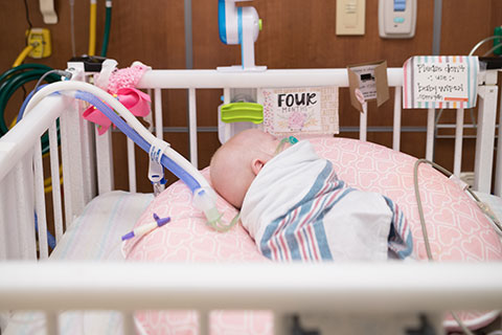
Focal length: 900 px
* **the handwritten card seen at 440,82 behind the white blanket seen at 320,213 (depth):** 0.37 m
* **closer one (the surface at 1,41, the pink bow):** the pink bow
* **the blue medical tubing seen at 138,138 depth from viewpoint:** 1.98 m
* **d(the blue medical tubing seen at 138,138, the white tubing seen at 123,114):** 0.07 m
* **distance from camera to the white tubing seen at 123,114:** 1.94 m
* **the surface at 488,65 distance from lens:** 2.08 m
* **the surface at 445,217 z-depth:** 1.83 m
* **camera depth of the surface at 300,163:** 1.83 m
